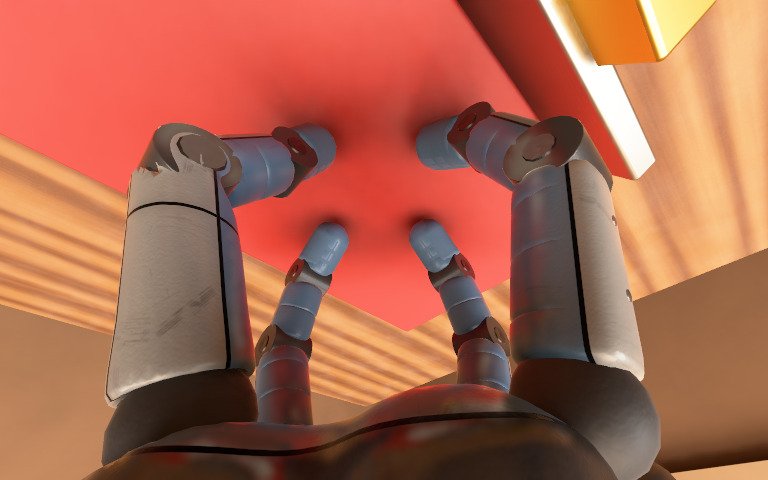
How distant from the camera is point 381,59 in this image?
106mm

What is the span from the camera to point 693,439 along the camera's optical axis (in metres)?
1.007

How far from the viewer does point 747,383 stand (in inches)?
38.69

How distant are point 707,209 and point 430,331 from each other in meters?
0.341

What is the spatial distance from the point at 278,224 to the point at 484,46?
0.384 feet

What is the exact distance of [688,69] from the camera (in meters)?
0.216

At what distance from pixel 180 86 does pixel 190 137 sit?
0.065 metres

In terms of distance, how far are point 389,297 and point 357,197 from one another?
0.274 feet

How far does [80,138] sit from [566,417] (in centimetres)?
17.7

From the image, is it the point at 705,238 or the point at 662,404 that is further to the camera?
the point at 662,404

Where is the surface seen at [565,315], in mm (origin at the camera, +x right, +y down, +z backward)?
(28, 11, -47)

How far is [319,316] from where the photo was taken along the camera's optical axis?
424 millimetres

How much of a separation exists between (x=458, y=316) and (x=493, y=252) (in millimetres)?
60

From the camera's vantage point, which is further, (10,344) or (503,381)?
(10,344)

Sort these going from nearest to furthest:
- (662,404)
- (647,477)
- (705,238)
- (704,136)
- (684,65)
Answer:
(647,477)
(684,65)
(704,136)
(705,238)
(662,404)

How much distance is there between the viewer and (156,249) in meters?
0.050

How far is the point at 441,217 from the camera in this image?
0.513 feet

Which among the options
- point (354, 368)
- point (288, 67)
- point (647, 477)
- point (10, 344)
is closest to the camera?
point (647, 477)

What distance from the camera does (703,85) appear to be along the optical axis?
22.4 centimetres

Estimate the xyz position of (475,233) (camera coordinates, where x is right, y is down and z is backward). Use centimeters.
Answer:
(4.9, -0.3, -16.5)

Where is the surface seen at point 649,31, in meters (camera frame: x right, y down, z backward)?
(0.066, -0.052, -0.077)

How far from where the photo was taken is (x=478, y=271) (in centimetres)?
18.8
